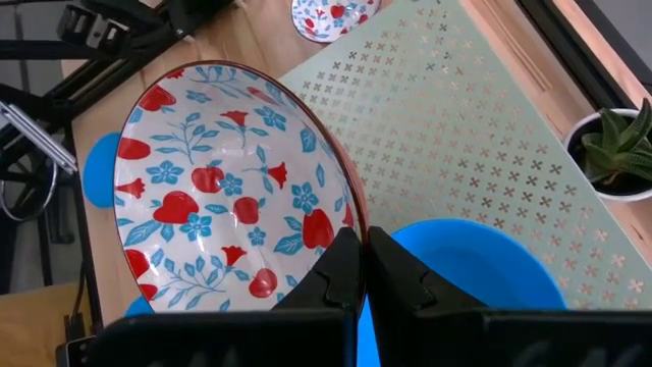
depth at the potted plant at (x=616, y=153) (inches)	10.1
pixel (x=258, y=139) distance from viewpoint (inches)	5.8
pixel (x=459, y=22) observed depth (inches)	10.2
